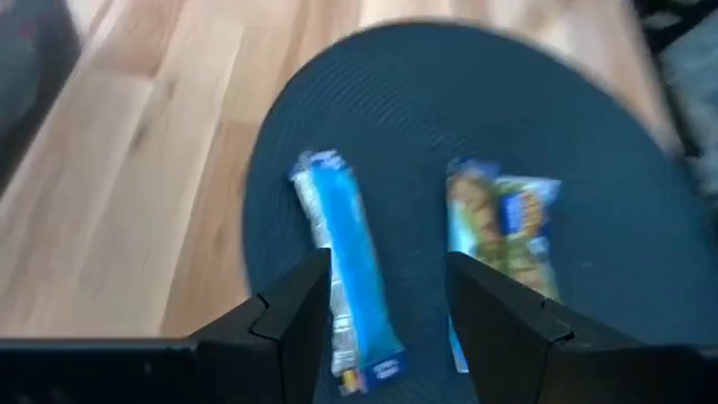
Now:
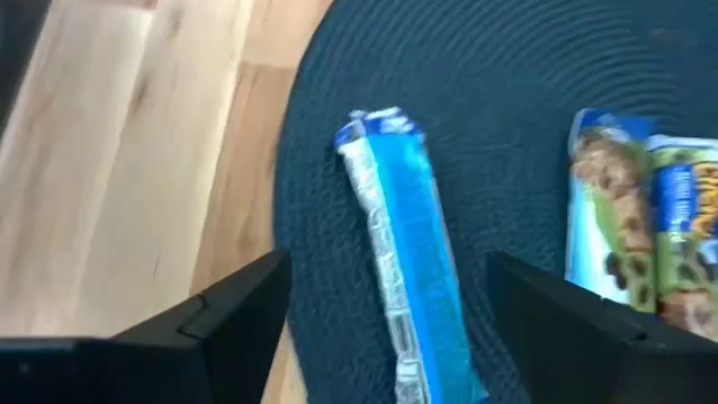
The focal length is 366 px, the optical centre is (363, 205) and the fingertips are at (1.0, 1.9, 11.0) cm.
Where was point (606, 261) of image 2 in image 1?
[473, 250]
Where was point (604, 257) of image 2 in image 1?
[472, 247]
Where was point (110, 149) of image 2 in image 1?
[112, 174]
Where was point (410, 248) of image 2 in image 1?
[342, 240]
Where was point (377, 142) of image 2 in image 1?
[318, 173]
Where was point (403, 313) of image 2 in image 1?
[338, 282]
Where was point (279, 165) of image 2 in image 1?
[247, 188]
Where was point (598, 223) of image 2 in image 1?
[466, 227]
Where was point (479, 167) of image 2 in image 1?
[387, 191]
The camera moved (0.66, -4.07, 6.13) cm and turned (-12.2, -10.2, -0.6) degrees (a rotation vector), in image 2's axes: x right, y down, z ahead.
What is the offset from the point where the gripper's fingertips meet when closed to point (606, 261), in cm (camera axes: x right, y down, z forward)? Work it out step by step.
Match in image 1: (473, 250)
Lens distortion: small
Corrected for the turn = (473, 250) rotated by (12.2, 10.2, 0.6) degrees = (548, 174)
Shift in y = 174 − 261 = -87 px
Pixels from centre = 174 − 205 = -31 px
Depth = (focal length × move down − pixels from centre × move ahead) ÷ shift = (366 × (-4.07) − (-31) × 6.13) ÷ (-87) = (-1489.62 − (-190.03)) ÷ (-87) = -1299.59 ÷ (-87) = 14.9 cm
Right of the camera = (x − centre x) × depth ÷ focal length = (606 − 363) × 14.9 ÷ 366 = 9.9 cm
Down from the camera = (y − centre y) × depth ÷ focal length = (261 − 205) × 14.9 ÷ 366 = 2.3 cm
From the fingertips = (right, down, depth) − fingertips = (9.9, 2.3, 14.9) − (1.0, 1.9, 11.0) = (8.9, 0.4, 3.9) cm
Would the fingertips close on that exact spot? no
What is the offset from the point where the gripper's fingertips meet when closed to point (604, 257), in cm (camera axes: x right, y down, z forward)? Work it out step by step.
Match in image 1: (472, 247)
Lens distortion: small
Corrected for the turn = (472, 247) rotated by (12.2, 10.2, 0.6) degrees = (548, 170)
Shift in y = 170 − 257 = -87 px
Pixels from centre = 170 − 205 = -35 px
Depth = (focal length × move down − pixels from centre × move ahead) ÷ shift = (366 × (-4.07) − (-35) × 6.13) ÷ (-87) = (-1489.62 − (-214.55)) ÷ (-87) = -1275.07 ÷ (-87) = 14.7 cm
Right of the camera = (x − centre x) × depth ÷ focal length = (604 − 363) × 14.7 ÷ 366 = 9.7 cm
Down from the camera = (y − centre y) × depth ÷ focal length = (257 − 205) × 14.7 ÷ 366 = 2.1 cm
From the fingertips = (right, down, depth) − fingertips = (9.7, 2.1, 14.7) − (1.0, 1.9, 11.0) = (8.7, 0.2, 3.7) cm
Would the fingertips close on that exact spot? no
